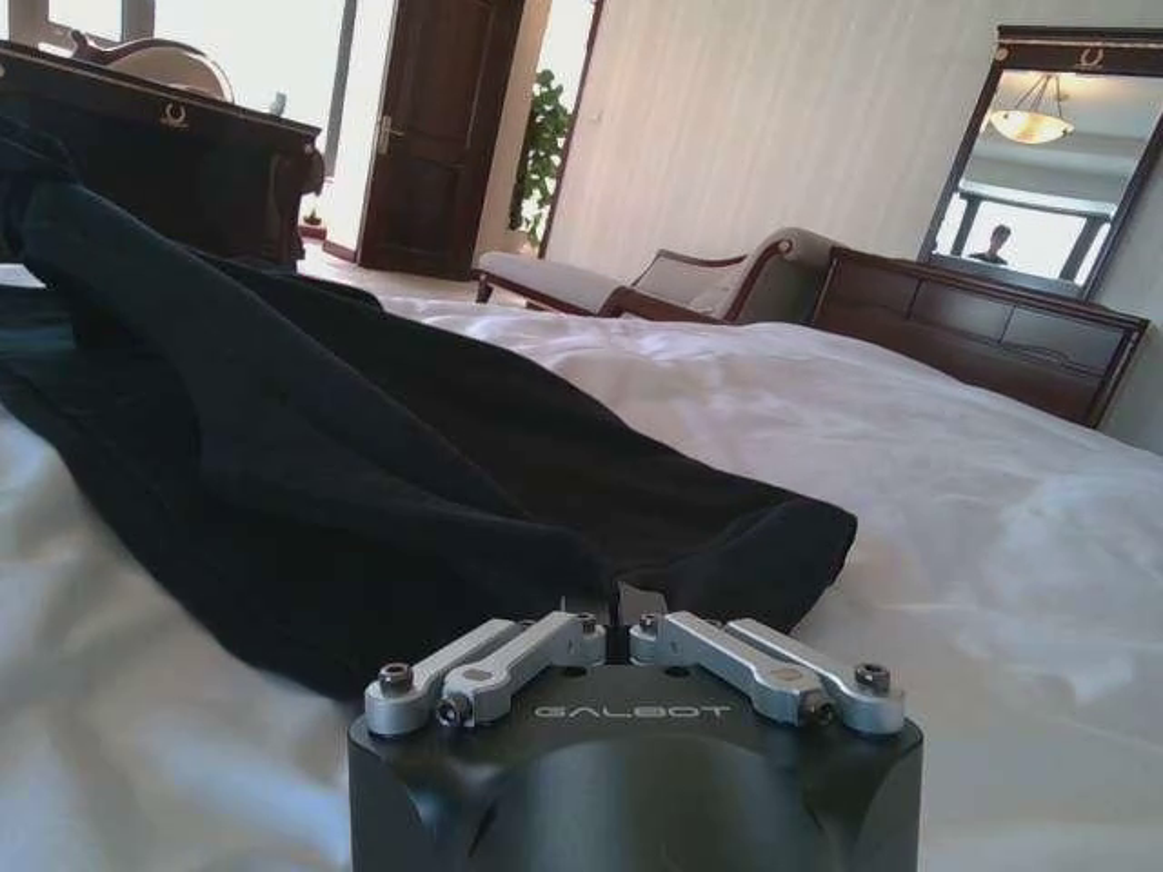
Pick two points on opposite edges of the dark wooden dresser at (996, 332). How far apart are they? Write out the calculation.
Physical size ≈ 110.5 cm
Endpoints: (830, 277), (1121, 374)
Size in the image = √((1121 - 830)² + (374 - 277)²) = 307 px
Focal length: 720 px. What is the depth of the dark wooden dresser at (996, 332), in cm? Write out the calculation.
Depth = focal length · physical size / size in the image = 720 · 110.5 / 307 = 259.2 cm
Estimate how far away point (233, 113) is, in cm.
277.7
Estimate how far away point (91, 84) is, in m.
2.460
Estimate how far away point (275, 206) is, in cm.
335.3
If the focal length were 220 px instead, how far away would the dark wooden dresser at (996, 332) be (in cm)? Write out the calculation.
Depth = focal length · physical size / size in the image = 220 · 110.5 / 307 = 79.2 cm
